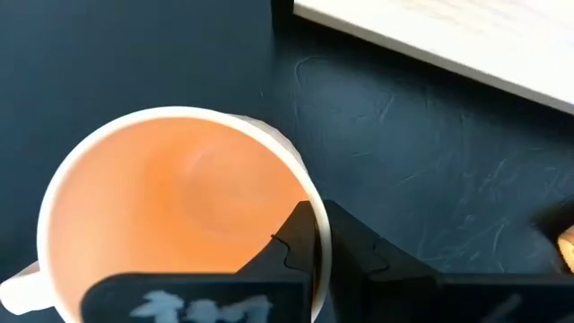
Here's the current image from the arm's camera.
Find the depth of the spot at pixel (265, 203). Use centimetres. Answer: Maybe 15.9cm.
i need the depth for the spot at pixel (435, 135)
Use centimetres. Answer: The depth is 17.7cm.
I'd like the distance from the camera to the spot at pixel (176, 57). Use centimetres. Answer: Looks like 16.5cm.
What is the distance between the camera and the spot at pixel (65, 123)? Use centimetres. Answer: That's 16.6cm.
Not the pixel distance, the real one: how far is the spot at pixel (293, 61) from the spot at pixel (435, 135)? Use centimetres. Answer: Looks like 9.7cm.
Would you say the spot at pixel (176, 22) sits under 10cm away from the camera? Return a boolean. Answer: false
